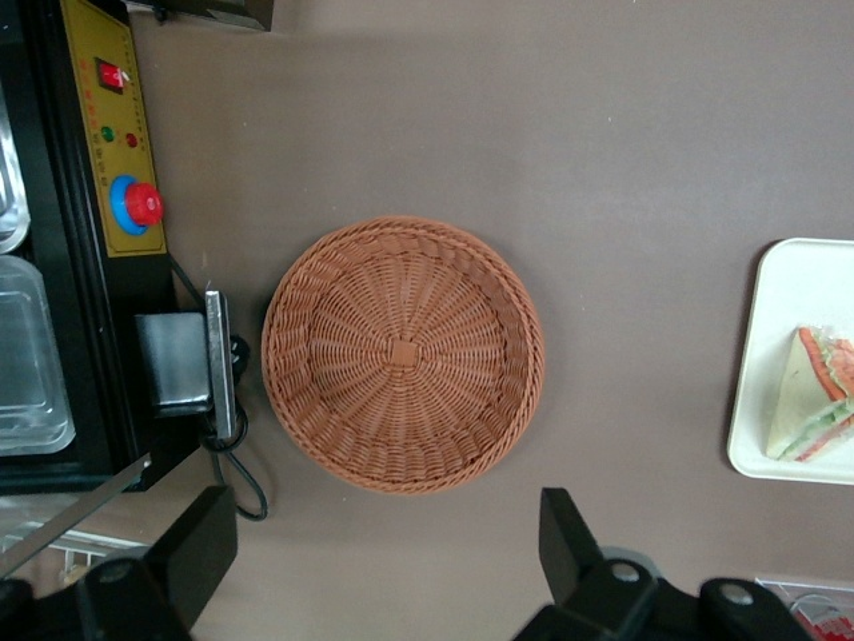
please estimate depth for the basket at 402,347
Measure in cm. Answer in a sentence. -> From the lens, the basket at 402,347 is about 56.9 cm away.
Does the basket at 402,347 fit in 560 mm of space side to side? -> yes
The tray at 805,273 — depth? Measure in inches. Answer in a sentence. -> Along the camera's viewing axis, the tray at 805,273 is 21.2 in out.
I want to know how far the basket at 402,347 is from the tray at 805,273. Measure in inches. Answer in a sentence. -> The straight-line distance between the basket at 402,347 and the tray at 805,273 is 17.0 in.
